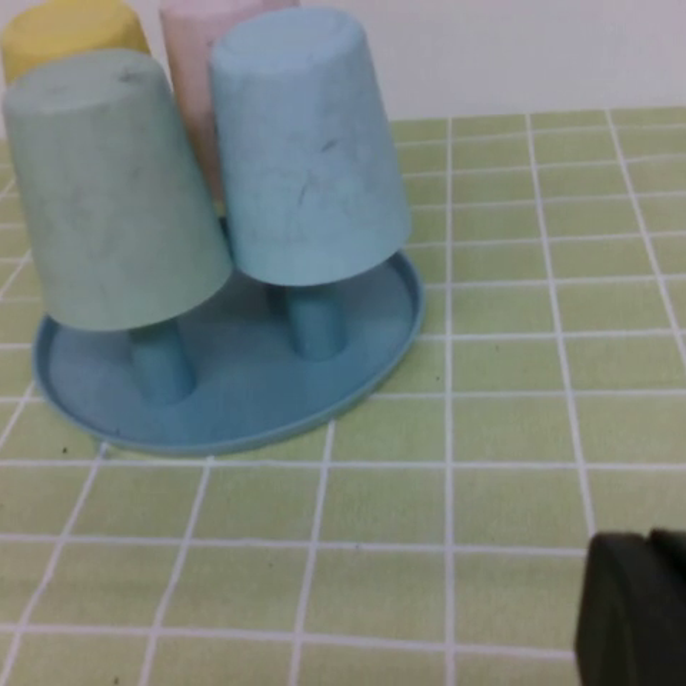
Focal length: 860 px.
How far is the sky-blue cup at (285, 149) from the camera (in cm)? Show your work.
Physical span ≈ 6.5 cm
Edges: (220, 160), (391, 132)
Span in the image = √((391 - 220)² + (160 - 132)²) = 173 px
Depth = focal length × physical span / span in the image = 860 × 6.5 / 173 = 32.3 cm
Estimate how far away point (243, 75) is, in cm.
30.1
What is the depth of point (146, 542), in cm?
34.5
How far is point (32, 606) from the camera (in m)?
0.332
